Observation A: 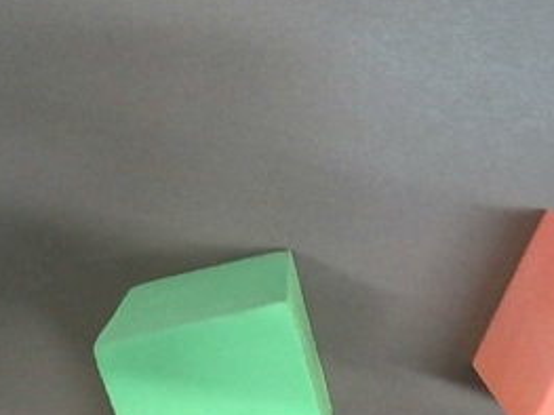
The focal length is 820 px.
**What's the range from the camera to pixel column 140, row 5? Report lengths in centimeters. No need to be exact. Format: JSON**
{"value_cm": 27}

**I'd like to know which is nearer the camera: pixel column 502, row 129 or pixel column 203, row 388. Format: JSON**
{"value": "pixel column 203, row 388"}

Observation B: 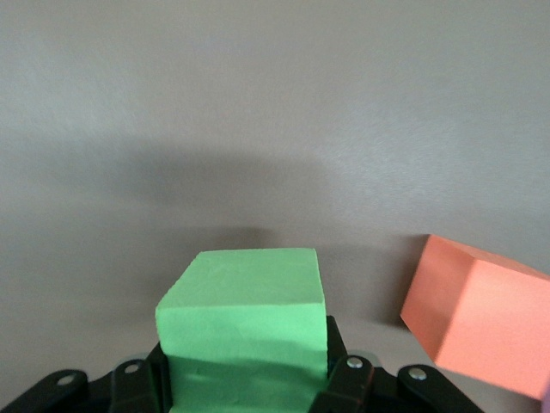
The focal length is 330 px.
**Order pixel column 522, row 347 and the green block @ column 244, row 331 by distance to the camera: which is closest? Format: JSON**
{"value": "green block @ column 244, row 331"}

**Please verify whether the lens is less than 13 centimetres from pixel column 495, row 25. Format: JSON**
{"value": false}

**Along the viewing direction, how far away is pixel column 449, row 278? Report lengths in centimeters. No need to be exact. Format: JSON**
{"value_cm": 18}

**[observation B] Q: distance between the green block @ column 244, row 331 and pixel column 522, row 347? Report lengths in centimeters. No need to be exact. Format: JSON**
{"value_cm": 15}

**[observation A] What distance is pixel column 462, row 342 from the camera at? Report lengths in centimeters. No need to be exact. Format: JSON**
{"value_cm": 30}

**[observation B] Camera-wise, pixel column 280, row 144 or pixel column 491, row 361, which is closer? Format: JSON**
{"value": "pixel column 491, row 361"}

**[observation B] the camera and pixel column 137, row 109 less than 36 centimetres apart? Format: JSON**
{"value": true}

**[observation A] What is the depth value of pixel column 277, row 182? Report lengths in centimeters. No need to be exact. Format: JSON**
{"value_cm": 28}

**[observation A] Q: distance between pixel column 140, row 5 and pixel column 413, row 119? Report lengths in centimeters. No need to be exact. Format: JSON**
{"value_cm": 10}

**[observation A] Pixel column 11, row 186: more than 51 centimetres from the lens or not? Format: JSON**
{"value": false}

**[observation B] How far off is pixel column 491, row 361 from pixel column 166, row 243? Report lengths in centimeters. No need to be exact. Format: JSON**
{"value_cm": 21}

